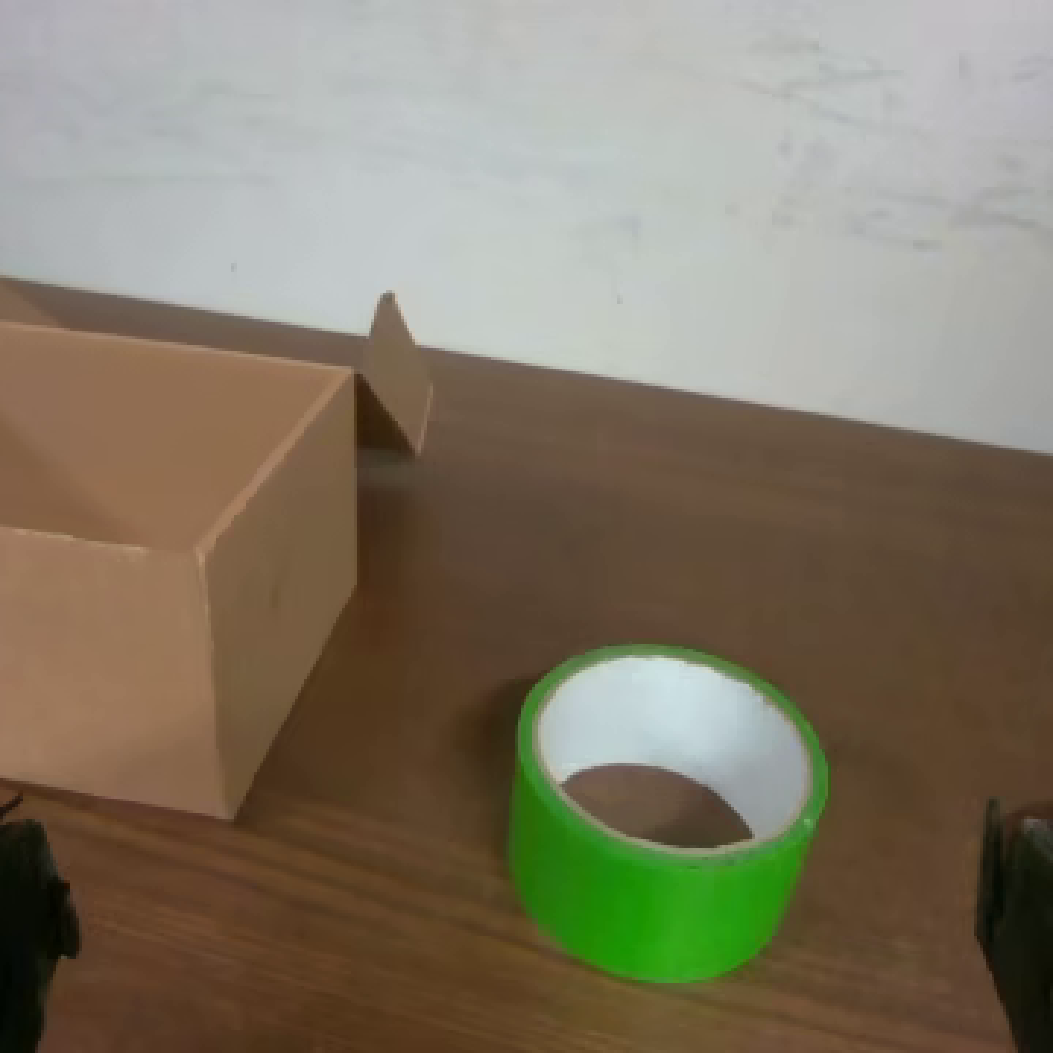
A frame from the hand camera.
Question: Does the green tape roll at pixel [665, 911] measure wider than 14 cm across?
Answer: nope

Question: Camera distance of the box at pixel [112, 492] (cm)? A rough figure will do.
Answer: I'd estimate 40 cm.

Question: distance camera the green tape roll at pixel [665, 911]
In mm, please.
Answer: 247 mm from the camera.

